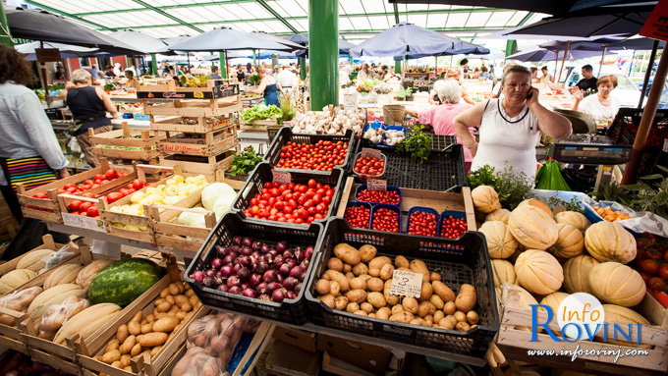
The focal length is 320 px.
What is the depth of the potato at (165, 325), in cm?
223.2
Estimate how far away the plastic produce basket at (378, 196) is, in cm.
248.6
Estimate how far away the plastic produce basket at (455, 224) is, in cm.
212.9
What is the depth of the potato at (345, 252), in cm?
192.8
